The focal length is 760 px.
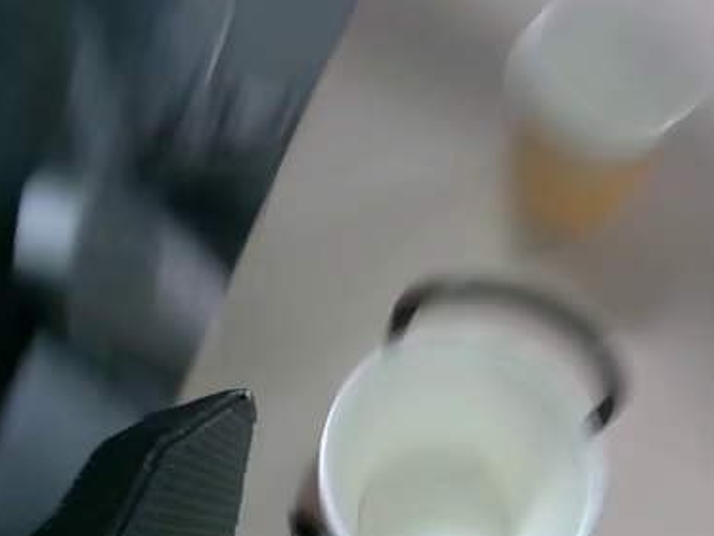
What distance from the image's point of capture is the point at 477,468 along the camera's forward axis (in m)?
0.296

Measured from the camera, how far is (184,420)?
0.084 m

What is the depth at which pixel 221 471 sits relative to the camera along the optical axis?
91 millimetres

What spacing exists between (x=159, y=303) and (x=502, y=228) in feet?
0.873

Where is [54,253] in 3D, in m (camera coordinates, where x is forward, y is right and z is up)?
(0.478, -0.181, 0.008)

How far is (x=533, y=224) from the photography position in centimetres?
36.5

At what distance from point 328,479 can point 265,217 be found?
0.584ft

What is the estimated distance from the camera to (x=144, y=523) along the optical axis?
69 mm

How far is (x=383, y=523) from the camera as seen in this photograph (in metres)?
0.286

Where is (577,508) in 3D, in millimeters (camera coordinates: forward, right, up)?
(208, 63, -69)

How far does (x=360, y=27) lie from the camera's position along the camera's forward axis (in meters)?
0.431

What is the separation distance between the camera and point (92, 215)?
19.51 inches

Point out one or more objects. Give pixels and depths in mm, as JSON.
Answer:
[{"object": "stacked cups", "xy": [454, 498], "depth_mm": 291}]
